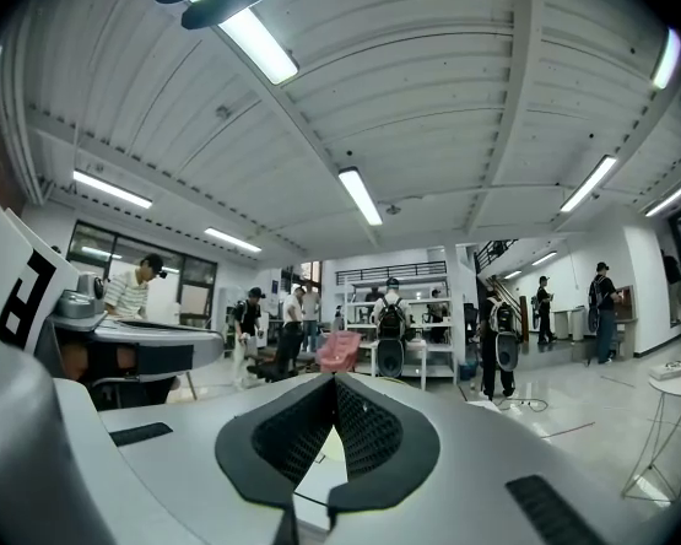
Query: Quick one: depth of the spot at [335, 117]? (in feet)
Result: It's 4.6 ft away.
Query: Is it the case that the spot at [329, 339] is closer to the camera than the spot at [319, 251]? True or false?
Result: true
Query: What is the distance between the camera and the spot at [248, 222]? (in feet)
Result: About 10.0 ft from the camera.
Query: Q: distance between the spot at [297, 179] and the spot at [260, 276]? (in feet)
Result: I get 13.3 ft.
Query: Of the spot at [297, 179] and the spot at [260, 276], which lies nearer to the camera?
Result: The spot at [297, 179], I think.
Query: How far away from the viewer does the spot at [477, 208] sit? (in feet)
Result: Its depth is about 8.0 ft.
